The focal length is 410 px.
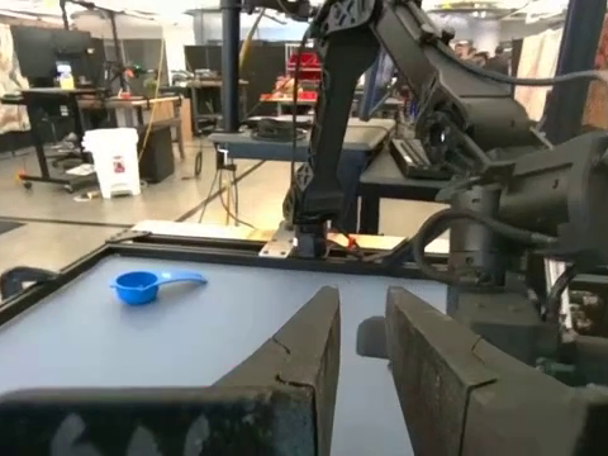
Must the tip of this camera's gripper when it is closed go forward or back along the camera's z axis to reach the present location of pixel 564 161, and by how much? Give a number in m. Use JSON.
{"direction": "forward", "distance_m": 0.127}

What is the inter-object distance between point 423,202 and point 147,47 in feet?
15.98

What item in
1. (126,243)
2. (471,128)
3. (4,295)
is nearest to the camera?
(471,128)

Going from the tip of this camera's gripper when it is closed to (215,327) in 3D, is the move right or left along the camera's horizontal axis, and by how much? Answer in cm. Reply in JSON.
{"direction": "left", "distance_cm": 13.0}

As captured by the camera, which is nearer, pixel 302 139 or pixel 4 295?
pixel 4 295

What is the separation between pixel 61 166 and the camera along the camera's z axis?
177.19 inches

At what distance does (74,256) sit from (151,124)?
1980 mm

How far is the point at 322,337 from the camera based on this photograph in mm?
74

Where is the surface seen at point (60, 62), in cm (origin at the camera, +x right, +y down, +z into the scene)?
(-227.3, -154.5, 394.7)

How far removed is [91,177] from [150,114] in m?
0.89

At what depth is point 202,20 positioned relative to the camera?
511.2 centimetres

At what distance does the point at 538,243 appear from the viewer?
0.25m

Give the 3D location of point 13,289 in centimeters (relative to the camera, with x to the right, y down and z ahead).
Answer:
(-43.0, 9.1, 62.6)

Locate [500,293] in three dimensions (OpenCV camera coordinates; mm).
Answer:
(132, 44, 267)

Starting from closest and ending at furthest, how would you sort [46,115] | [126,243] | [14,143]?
[126,243] → [46,115] → [14,143]

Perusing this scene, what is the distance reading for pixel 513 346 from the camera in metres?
0.23

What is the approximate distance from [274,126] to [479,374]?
1140 mm

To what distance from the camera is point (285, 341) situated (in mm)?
73

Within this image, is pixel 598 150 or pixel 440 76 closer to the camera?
pixel 598 150

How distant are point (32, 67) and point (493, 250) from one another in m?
4.86

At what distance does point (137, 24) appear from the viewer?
15.906 feet

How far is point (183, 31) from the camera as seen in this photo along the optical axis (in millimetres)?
5130

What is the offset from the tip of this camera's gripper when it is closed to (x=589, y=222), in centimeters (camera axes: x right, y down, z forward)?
(14.2, -2.3, 10.9)

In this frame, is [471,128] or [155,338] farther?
[155,338]

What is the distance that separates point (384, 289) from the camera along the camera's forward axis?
0.63m

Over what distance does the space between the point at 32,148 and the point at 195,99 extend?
2318 millimetres

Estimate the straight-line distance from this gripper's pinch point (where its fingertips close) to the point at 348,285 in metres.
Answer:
0.54
